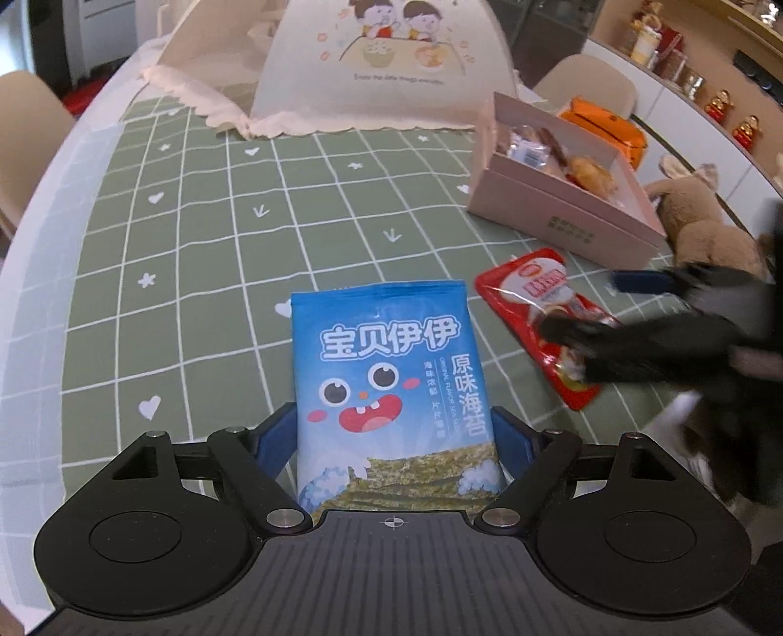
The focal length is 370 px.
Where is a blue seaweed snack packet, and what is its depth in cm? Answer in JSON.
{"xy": [392, 407], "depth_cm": 14.2}
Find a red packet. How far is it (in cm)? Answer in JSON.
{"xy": [528, 288], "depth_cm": 26.8}
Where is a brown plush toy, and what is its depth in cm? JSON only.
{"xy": [689, 211], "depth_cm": 36.0}
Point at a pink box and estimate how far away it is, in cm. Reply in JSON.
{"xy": [624, 235], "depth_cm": 29.7}
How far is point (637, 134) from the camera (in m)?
0.429
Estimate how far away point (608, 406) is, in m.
0.242
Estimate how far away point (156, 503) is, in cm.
5.6
